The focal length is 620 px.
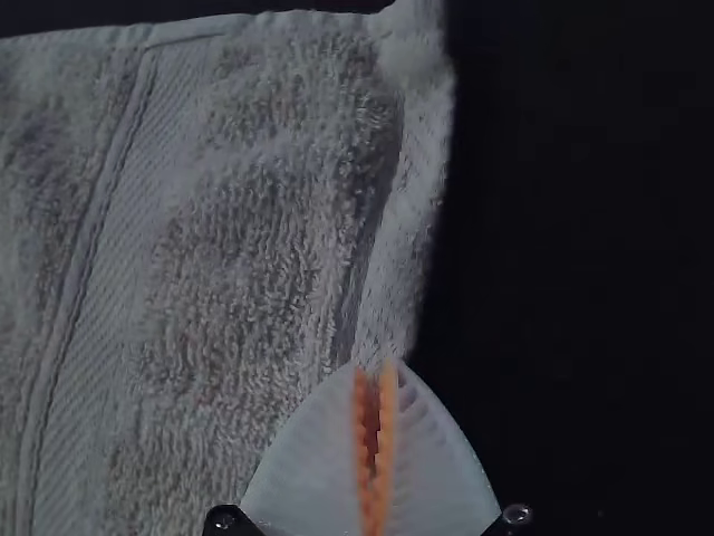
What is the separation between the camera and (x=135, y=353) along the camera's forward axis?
4.83 inches

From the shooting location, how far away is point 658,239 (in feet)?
0.39

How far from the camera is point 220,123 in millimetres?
133

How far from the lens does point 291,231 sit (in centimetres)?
12.3

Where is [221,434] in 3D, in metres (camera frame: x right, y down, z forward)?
(-0.028, 0.030, 0.115)

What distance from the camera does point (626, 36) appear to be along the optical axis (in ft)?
0.43

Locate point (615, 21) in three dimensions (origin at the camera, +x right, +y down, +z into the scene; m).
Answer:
(0.065, -0.068, 0.135)

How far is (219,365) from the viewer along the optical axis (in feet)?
0.39

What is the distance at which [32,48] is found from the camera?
0.520ft

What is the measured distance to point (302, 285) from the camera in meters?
0.12

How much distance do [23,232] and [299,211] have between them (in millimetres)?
77

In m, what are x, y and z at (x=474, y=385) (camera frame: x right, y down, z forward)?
(0.021, 0.020, 0.115)

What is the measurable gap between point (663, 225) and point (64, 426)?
0.462ft

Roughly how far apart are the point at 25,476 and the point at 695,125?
0.18m

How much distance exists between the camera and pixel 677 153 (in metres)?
0.12

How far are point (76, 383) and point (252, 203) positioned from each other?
58 mm

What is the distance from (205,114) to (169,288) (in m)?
0.04

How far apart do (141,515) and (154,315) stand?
0.04 m
